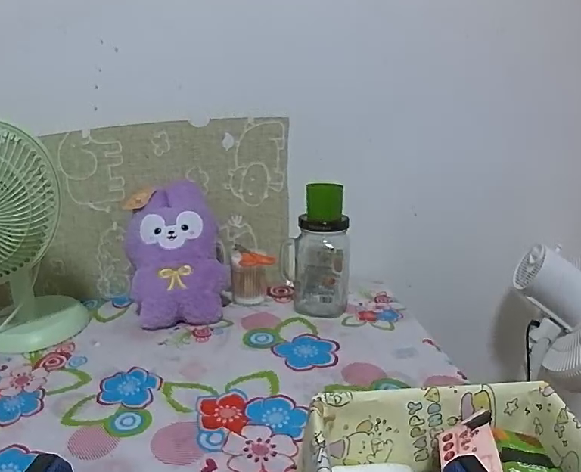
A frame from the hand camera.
Along the viewing direction, how far away is the spot at column 470, row 256, in meters? Roughly is fine. Digits only. 0.85
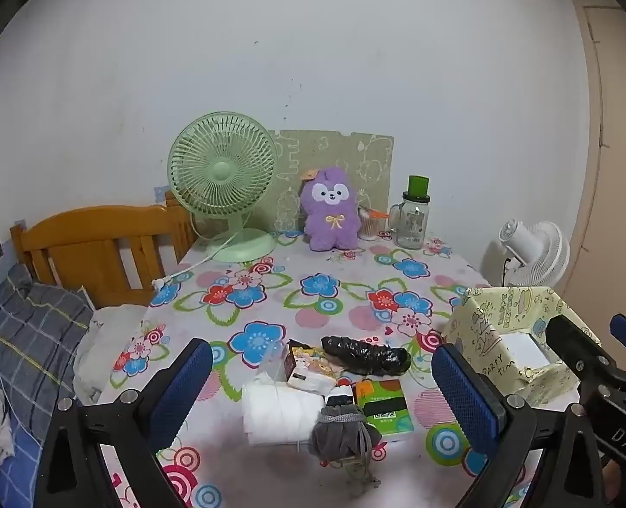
Along the viewing direction, how far away is the spot at column 294, row 125, in meters? Roughly is fine. Digits only. 0.63
